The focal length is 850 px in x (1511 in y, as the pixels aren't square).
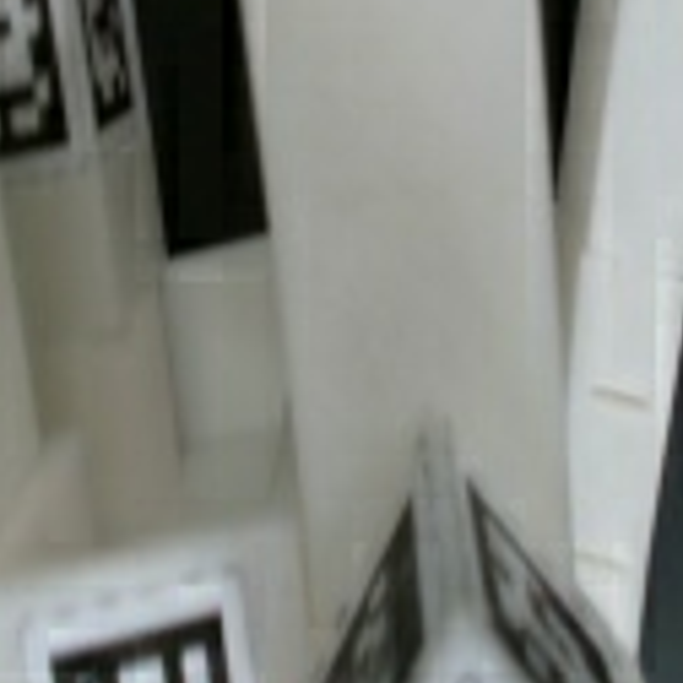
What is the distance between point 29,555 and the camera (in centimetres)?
11.8

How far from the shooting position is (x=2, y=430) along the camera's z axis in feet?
0.396

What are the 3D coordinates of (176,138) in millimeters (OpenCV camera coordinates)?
(-36, -25, 190)

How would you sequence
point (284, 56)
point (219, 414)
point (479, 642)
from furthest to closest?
point (219, 414), point (284, 56), point (479, 642)

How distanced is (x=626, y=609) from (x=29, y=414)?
0.377 feet

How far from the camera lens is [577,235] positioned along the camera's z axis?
16.6 centimetres

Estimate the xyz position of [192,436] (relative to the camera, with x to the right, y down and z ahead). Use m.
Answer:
(-0.034, 0.012, 0.201)

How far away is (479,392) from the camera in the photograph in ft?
0.318

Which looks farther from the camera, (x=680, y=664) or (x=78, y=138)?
(x=680, y=664)

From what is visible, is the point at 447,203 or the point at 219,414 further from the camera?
the point at 219,414

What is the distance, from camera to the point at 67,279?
17.1 cm

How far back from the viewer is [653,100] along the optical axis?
15.6cm

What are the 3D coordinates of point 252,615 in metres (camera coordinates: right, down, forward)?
(-0.011, 0.018, 0.103)

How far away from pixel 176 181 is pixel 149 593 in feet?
0.318

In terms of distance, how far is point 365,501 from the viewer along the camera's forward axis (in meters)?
0.100

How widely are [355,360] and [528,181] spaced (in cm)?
2.2

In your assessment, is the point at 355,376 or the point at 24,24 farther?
the point at 24,24

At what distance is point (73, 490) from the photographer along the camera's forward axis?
5.30 inches

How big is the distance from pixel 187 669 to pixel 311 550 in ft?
0.057

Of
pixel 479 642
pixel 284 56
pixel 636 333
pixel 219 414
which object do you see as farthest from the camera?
pixel 219 414

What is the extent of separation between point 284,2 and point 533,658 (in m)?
0.046

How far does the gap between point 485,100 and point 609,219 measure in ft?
0.257

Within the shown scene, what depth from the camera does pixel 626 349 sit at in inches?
6.44
